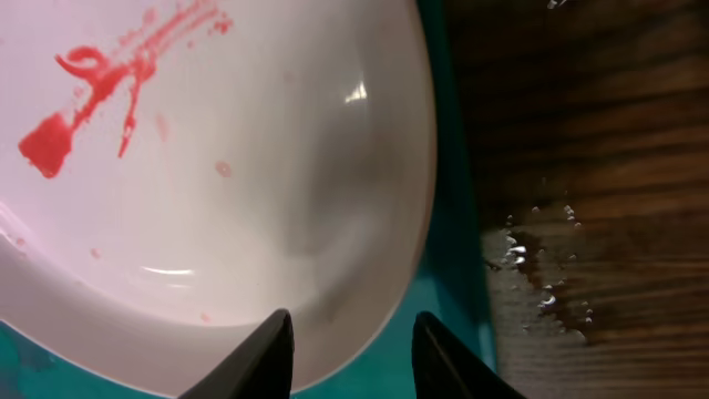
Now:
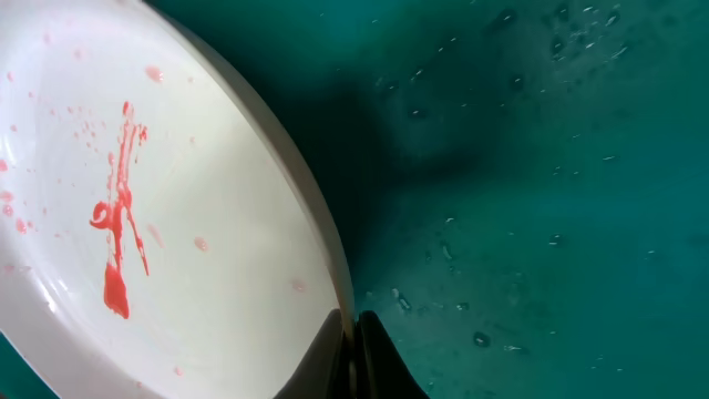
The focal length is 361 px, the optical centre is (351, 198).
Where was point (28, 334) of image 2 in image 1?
out of view
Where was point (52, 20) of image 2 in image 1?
out of view
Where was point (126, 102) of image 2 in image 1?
out of view
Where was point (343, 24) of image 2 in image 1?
out of view
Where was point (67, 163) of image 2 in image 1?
out of view
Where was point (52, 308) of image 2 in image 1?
out of view
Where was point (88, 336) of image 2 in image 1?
out of view
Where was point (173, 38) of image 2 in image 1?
out of view
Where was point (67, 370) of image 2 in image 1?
out of view
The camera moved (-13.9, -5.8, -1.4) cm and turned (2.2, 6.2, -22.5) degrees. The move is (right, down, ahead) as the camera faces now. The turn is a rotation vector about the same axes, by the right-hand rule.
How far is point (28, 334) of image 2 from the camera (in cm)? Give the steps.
In image 1: out of view, so can't triangulate
Depth by eye: about 15.2 cm
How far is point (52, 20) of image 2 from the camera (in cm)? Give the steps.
In image 1: out of view, so can't triangulate
Depth by eye: about 10.8 cm
